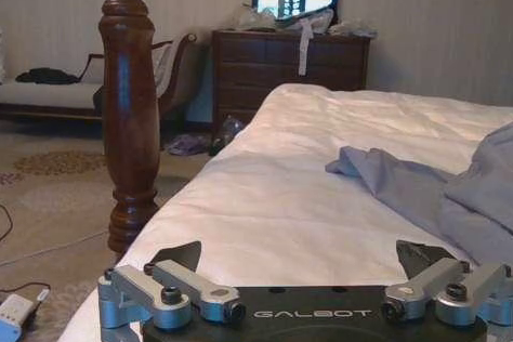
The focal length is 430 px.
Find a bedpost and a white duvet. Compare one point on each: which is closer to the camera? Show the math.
Bedpost: pixel (131, 119), depth ≈ 72.5 cm
White duvet: pixel (276, 221), depth ≈ 41.6 cm
Comparison: 41.6 < 72.5
Answer: white duvet
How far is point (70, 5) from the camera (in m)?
3.675
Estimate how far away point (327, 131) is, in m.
0.865
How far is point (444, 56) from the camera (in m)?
3.557
